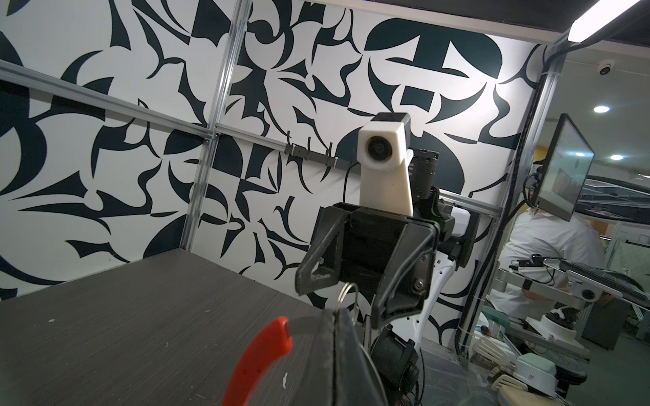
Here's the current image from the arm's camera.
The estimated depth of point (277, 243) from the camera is 32.8 in.
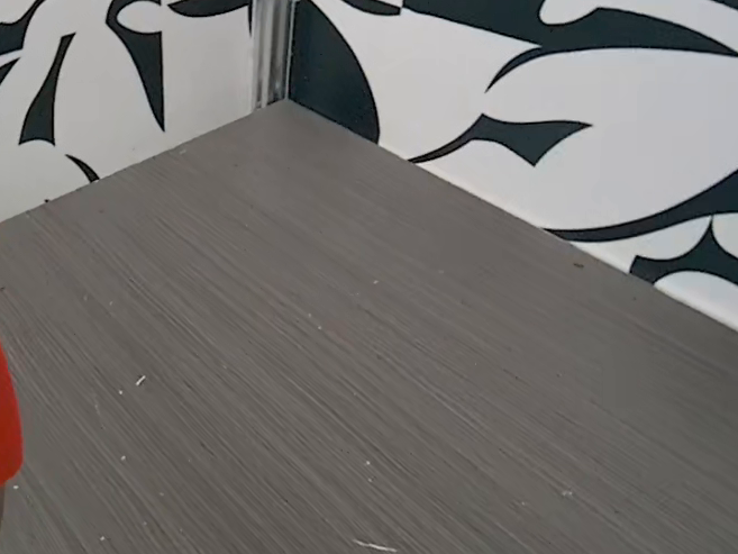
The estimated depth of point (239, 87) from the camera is 36.0 in.
